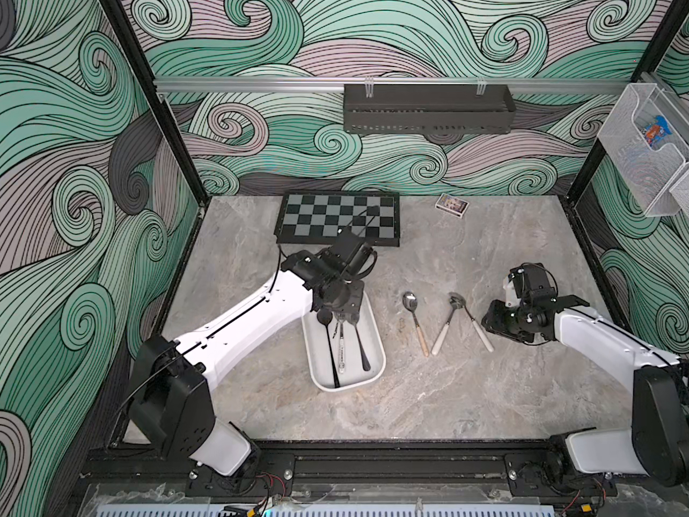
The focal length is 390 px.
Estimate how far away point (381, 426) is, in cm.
81.0
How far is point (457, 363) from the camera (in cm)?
89.5
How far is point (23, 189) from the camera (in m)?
0.633
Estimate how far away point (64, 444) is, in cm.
71.6
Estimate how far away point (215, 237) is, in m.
1.147
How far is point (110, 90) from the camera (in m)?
0.848
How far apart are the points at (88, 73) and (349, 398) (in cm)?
85.9
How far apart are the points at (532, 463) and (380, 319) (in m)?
0.426
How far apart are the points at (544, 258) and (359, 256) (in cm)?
67.8
